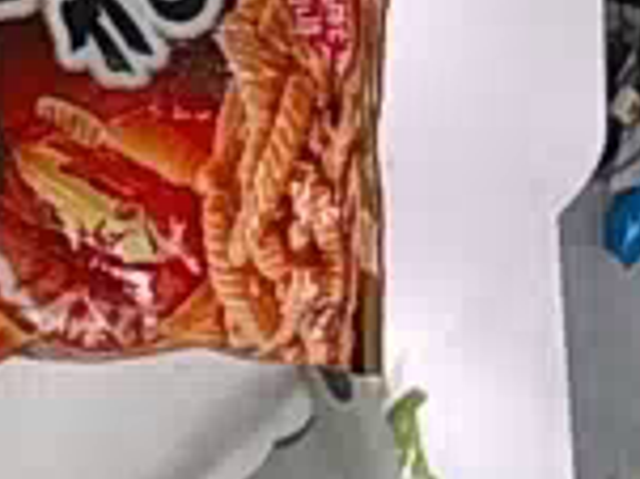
Can you tell how far point <553, 197> is from the camera? Answer in cm. A rough figure will do. -> 69 cm
Distance from camera to point <125, 459>: does it exceed 100 cm? Reply YES or NO. -> NO
Camera-to-point <591, 472> range? Answer in cm. A rough figure will do. -> 382 cm
Straight-line distance, point <629, 82> to point <125, 459>? Answer in cm. A rough figure will do. -> 218 cm
